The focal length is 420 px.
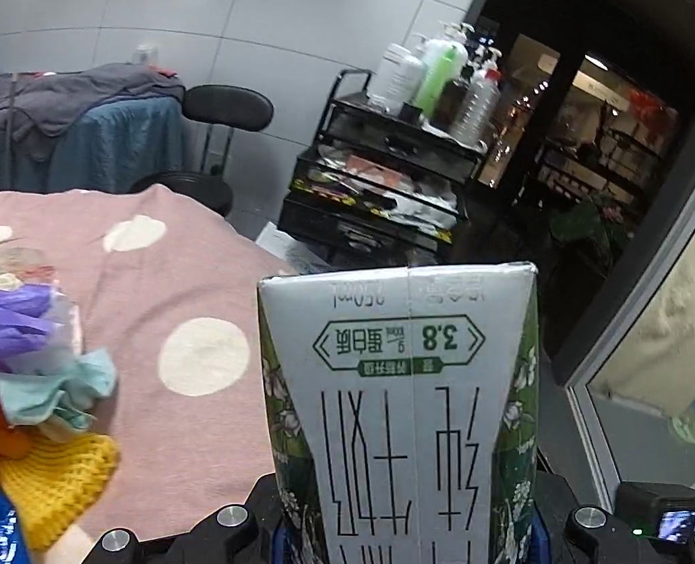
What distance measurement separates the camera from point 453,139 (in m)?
0.79

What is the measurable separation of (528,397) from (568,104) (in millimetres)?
4511

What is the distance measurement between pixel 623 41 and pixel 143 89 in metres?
4.36

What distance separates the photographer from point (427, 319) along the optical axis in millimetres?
67

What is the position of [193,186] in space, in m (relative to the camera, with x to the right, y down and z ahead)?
(-0.457, -0.285, 1.147)

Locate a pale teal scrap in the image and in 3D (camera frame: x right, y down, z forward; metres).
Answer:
[59,391], at (-0.174, 0.056, 0.197)

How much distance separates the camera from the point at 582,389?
1529mm

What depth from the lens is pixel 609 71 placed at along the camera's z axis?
3.27m

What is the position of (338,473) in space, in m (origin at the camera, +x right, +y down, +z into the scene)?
(-0.002, 0.034, 0.069)

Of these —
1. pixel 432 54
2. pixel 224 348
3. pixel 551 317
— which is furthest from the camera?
pixel 551 317

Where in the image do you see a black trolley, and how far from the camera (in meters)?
(393, 165), 0.816 meters

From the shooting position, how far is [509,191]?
394.0cm

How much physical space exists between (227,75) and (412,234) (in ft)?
3.15

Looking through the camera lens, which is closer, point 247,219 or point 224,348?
point 224,348

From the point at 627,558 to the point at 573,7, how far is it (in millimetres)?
4631

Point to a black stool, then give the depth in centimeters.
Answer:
(221, 118), 119.9 centimeters

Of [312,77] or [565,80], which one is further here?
[565,80]

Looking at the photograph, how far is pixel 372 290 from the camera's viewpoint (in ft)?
0.23

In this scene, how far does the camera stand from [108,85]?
34.64 inches

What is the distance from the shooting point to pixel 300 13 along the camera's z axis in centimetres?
112.6
